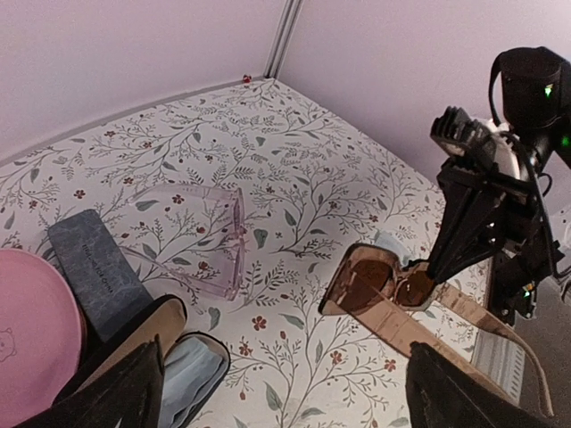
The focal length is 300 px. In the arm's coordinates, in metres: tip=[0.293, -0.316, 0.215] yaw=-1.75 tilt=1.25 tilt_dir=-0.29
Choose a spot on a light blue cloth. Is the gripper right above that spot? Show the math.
Light blue cloth: at (193, 367)
Going straight down, the gripper lands at: (216, 417)
Gap right in the picture ≈ -0.028 m
Gap up in the picture ≈ 0.043 m
Picture right, in the arm's axes = (cos(yaw), sin(yaw)) = (cos(-1.75), sin(-1.75)) = (-0.178, -0.984)
Picture up, in the arm's axes = (-sin(yaw), cos(yaw)) = (0.984, -0.178)
Move = gap right × picture right + gap up × picture up = -0.028 × (-0.178, -0.984) + 0.043 × (0.984, -0.178) = (0.047, 0.020) m
New position = tip + move = (0.293, -0.316) + (0.047, 0.020) = (0.340, -0.296) m
Length of the move = √(0.047² + 0.020²) = 0.051 m
Lined up (within 0.02 m)? 0.051 ≥ 0.02, so no
